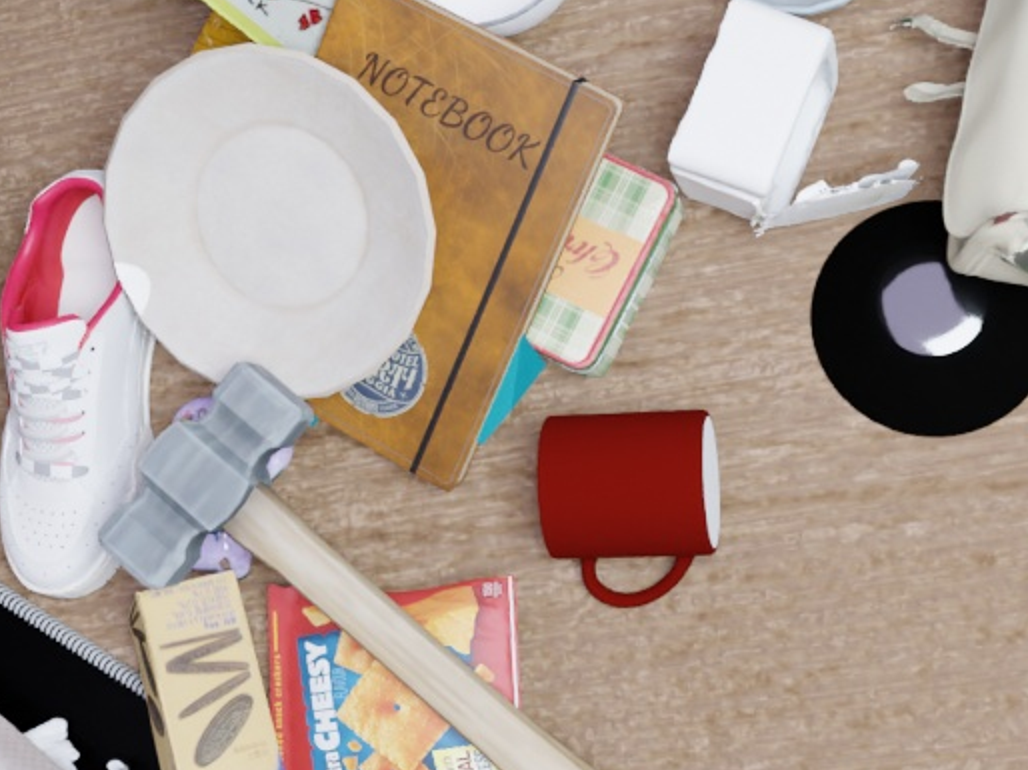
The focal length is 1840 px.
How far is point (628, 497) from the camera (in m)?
0.901
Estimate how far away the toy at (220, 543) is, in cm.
100.5
